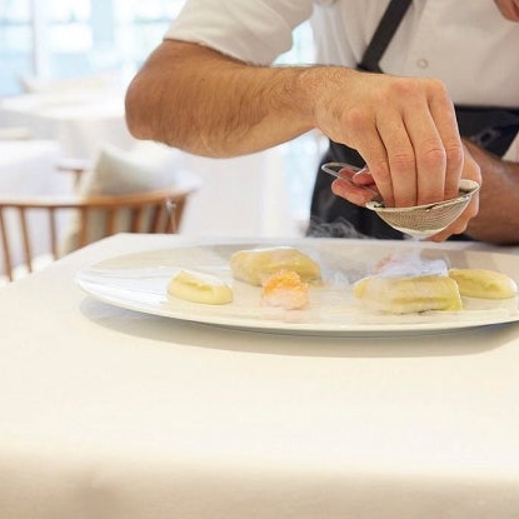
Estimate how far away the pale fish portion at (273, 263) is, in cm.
109.1
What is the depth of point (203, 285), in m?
1.01
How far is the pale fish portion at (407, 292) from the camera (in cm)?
96.9
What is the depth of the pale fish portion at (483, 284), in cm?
104.6
